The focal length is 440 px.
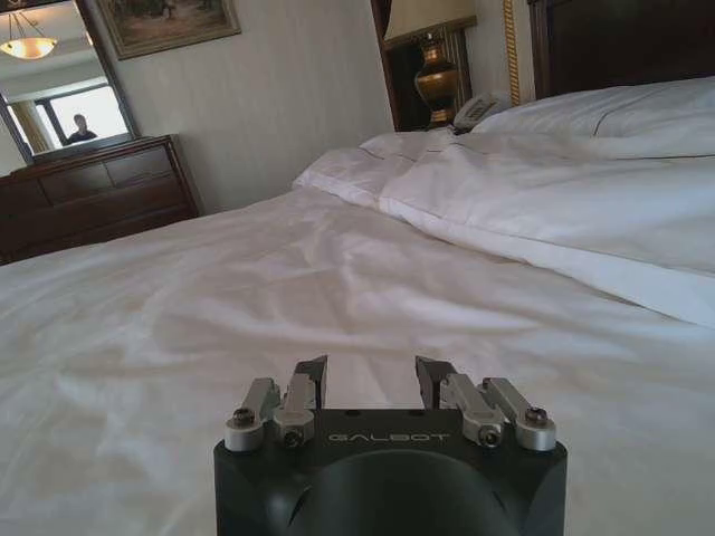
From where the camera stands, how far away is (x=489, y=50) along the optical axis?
1.973 metres

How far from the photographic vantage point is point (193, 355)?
0.488 metres

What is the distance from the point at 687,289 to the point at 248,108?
314.7cm

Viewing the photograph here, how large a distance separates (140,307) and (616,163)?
662 millimetres

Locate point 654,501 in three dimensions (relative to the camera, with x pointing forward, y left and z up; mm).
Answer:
(226, -157, -119)

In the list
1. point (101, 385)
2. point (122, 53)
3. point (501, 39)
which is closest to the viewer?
point (101, 385)

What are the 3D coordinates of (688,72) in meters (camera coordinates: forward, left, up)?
(1.187, -0.920, 0.550)

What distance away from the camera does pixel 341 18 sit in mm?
3074

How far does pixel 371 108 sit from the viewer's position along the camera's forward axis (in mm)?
3311

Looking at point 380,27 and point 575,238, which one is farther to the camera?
point 380,27

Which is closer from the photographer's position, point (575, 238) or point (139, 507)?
point (139, 507)

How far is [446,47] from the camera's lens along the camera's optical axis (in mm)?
2057

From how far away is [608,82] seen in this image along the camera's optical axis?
4.709 feet

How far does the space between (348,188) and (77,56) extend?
2.621 meters

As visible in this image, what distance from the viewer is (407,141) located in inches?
51.84

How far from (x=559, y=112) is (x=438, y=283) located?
0.930m

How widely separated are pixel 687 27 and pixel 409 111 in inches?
86.04

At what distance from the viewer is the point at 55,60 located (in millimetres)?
2675

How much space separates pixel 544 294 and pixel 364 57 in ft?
10.492

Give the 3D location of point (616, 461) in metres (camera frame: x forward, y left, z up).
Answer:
(0.254, -0.154, -0.111)

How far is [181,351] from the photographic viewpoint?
0.499 meters

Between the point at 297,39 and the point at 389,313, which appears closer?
the point at 389,313

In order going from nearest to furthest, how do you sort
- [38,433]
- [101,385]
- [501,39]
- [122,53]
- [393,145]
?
[38,433] → [101,385] → [393,145] → [501,39] → [122,53]
